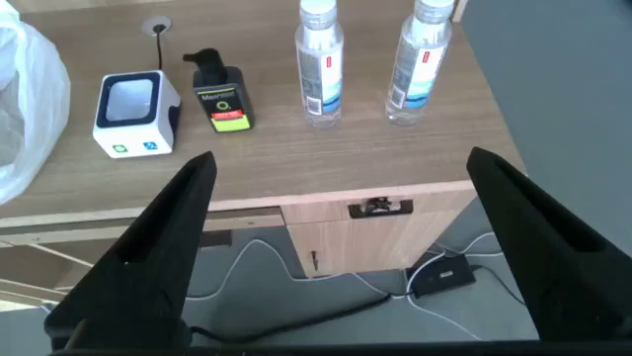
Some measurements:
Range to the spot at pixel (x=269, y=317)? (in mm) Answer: 1071 millimeters
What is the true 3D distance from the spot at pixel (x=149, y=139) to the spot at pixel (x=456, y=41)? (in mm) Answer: 554 millimeters
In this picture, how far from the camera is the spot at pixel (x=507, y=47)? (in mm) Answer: 1580 millimeters
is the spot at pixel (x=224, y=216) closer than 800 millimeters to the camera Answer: yes
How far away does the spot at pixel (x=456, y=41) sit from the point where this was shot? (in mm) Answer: 595 millimeters
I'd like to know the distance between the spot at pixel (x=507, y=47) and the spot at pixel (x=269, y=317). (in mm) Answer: 1643 millimeters
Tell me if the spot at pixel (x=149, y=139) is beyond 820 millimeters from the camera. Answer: no
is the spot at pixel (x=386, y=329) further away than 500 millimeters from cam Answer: yes
